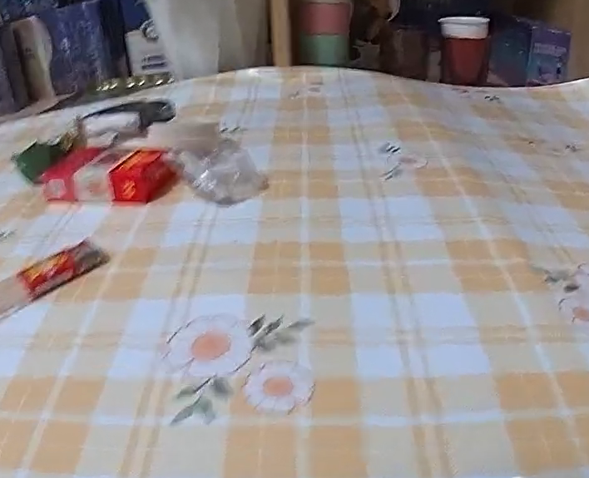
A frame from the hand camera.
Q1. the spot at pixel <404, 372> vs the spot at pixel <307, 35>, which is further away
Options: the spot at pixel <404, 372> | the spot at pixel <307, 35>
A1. the spot at pixel <307, 35>

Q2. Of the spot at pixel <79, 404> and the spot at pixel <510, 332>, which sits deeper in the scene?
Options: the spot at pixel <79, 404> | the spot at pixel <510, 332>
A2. the spot at pixel <510, 332>

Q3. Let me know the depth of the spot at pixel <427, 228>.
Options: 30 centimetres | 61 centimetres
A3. 30 centimetres

